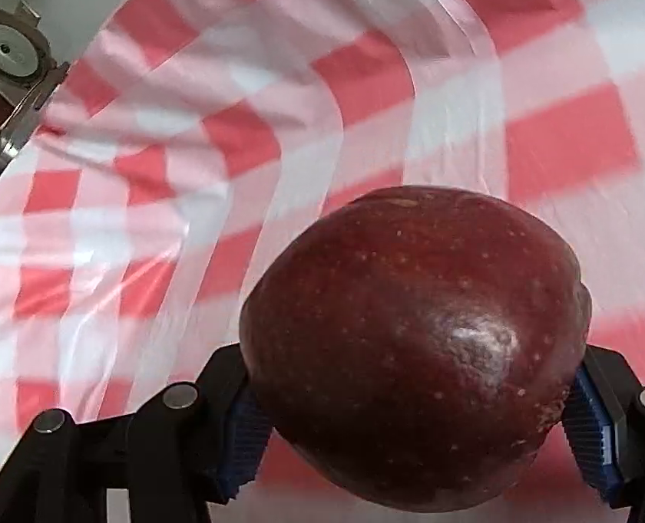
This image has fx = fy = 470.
Give an estimate of the distance between pixel x=88, y=194 and pixel x=142, y=138. Use centimeters. Roughly is fine. Just the number.
8

Can you tell if pixel x=88, y=194 is closer to the camera than pixel x=497, y=455? Answer yes or no.
No.

Compared with pixel x=383, y=278, is pixel x=142, y=138 closer to the camera? Answer yes or no.
No.

From the camera, how far is pixel x=32, y=363, in centimeters? Roughly is fine. Just the number.
36

Let me know the depth of pixel x=63, y=252. Use centimeters. Roughly is fine. Just the number.
39

Estimate the camera's range to pixel x=184, y=88. Use centimeters. Roughly is fine. Just the number.
33

